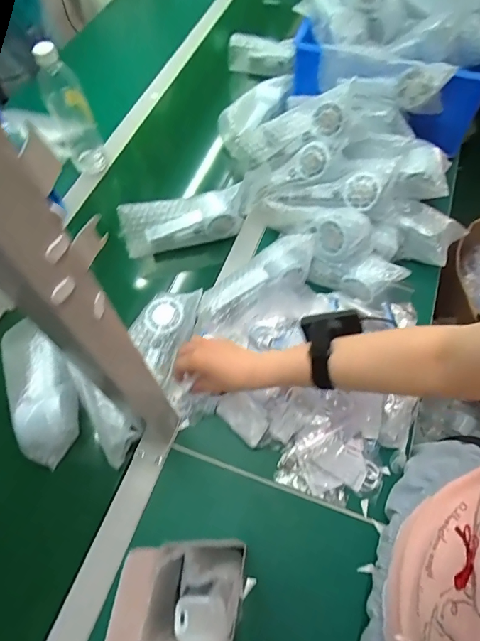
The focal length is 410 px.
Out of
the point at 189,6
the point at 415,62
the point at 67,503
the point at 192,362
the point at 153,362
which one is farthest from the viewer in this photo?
the point at 189,6

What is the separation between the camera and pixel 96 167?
0.814m

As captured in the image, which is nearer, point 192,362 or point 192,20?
point 192,362

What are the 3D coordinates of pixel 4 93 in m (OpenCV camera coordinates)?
(-0.578, -0.557, 1.007)

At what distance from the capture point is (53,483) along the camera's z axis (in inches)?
31.39

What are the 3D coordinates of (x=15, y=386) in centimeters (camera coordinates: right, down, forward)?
(-30.5, 8.9, 55.6)

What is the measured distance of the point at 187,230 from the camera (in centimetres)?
69.5

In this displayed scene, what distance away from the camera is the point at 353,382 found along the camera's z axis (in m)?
0.438

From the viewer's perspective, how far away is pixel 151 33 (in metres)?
1.282

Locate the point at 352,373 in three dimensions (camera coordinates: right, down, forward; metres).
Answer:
(0.119, 0.056, 0.433)

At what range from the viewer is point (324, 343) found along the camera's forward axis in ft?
1.480

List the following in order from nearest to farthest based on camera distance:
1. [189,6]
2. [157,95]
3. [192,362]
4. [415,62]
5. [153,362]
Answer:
[192,362], [153,362], [415,62], [157,95], [189,6]

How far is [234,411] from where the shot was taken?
1.795 feet

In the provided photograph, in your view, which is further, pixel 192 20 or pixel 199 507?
pixel 192 20

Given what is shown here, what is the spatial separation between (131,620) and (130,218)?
51.9cm

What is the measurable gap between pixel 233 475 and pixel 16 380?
320mm

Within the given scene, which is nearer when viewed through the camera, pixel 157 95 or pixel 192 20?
pixel 157 95

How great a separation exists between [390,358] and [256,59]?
0.810 m

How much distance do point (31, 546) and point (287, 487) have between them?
53.3cm

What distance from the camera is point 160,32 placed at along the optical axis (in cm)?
128.3

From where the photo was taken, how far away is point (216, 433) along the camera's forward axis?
21.86 inches

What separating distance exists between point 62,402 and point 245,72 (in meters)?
0.835

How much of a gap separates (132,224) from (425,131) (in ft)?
1.715
